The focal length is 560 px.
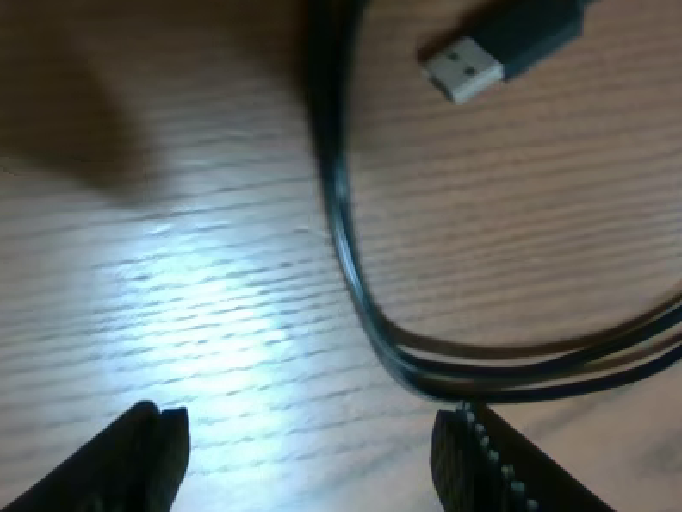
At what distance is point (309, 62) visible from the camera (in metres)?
0.121

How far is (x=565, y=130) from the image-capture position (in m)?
0.148

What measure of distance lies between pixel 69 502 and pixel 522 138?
128 millimetres

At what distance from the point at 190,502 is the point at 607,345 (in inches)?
5.53

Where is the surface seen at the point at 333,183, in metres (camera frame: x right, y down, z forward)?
(-0.002, -0.017, 0.133)

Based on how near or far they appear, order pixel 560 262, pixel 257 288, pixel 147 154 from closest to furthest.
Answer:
pixel 147 154, pixel 257 288, pixel 560 262

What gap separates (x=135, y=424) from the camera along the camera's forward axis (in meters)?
0.083

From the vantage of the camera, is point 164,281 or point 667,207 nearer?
point 164,281

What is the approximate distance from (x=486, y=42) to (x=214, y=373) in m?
0.106

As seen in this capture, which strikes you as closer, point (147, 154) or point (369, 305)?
point (147, 154)

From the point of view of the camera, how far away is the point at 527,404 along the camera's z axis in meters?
0.190

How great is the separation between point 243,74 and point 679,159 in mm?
127

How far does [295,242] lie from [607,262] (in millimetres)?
98

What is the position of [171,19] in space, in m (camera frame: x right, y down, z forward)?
(-0.034, -0.048, 0.110)

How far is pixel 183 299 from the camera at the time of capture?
0.137m

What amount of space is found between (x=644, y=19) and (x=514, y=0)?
3.8 centimetres

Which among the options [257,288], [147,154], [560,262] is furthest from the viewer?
[560,262]

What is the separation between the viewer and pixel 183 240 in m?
0.131

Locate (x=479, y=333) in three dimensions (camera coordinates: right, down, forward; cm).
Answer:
(4.1, 2.3, 17.0)

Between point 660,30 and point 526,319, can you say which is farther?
point 526,319

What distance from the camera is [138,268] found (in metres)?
0.130

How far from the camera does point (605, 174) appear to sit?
0.520ft

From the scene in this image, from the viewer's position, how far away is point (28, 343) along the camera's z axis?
130 millimetres
